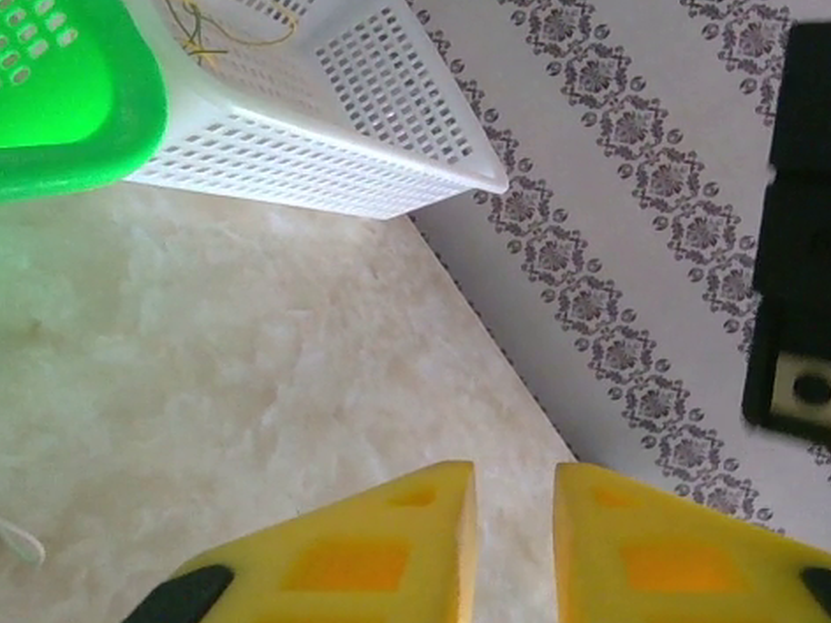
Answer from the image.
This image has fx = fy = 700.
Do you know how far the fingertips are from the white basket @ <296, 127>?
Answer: 26.0 centimeters.
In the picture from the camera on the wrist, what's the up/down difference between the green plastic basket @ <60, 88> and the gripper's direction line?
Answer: Up by 1.1 centimeters.
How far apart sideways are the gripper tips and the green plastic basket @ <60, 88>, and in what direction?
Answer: Left by 17.0 centimeters.
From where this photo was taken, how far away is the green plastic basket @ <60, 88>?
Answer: 25.7 centimeters.
